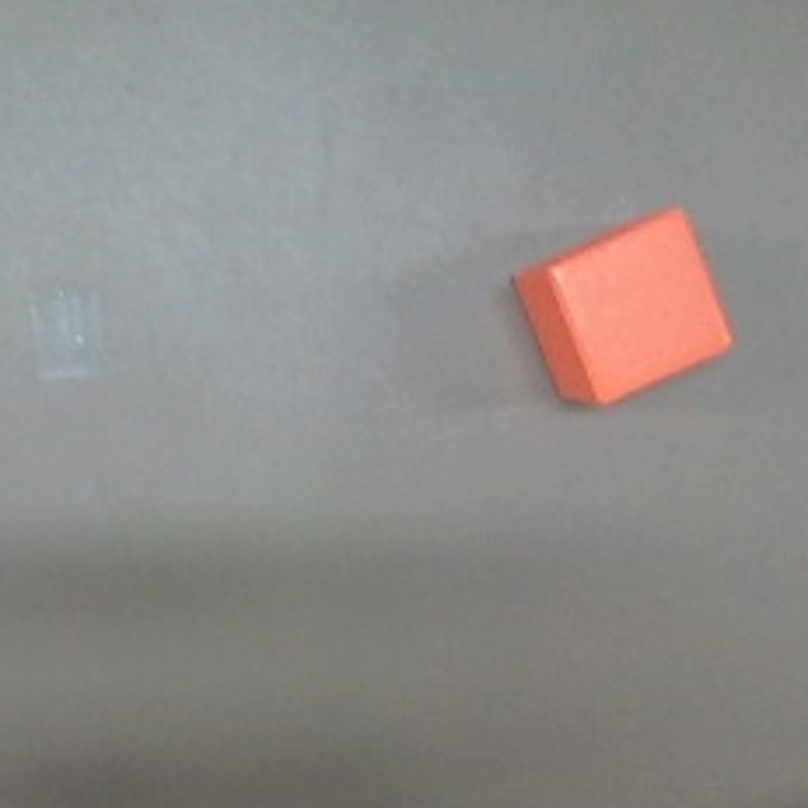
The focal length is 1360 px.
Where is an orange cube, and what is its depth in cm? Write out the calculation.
Location: (624, 309)
Edge pixels: (543, 347), (706, 275)
Apparent size = sqrt((706 - 543)^2 + (347 - 275)^2) = 178 px
Real size: about 5.8 cm
Depth = focal length * real size / apparent size = 1360 * 5.8 / 178 = 44.3 cm
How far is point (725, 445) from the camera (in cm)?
50.4
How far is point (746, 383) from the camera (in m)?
0.500
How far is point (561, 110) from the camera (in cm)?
47.9
